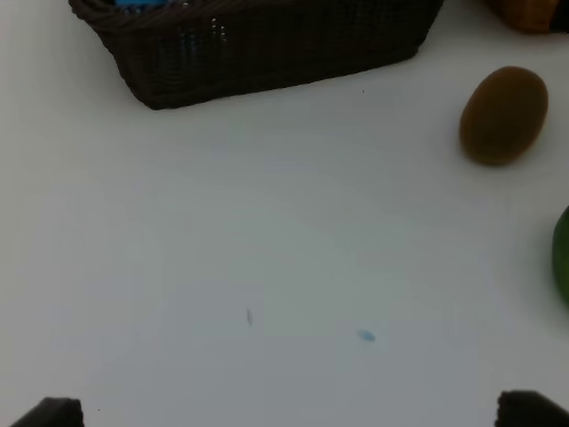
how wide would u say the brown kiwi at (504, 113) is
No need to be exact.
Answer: 5 cm.
